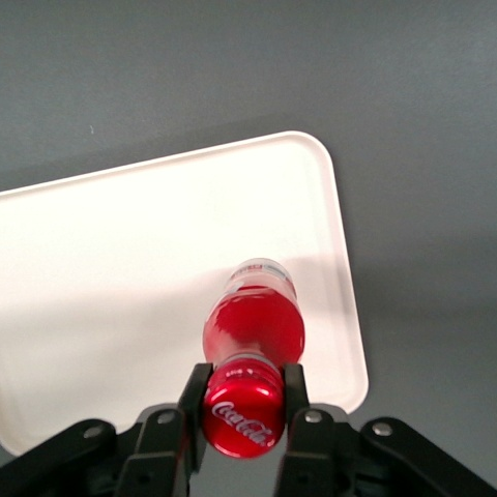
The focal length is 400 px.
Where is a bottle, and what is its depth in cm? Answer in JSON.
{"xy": [254, 335], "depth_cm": 17.6}
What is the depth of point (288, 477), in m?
0.078
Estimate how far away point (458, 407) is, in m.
0.385
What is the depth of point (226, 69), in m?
0.337
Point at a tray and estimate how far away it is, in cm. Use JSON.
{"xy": [83, 282], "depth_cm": 37.1}
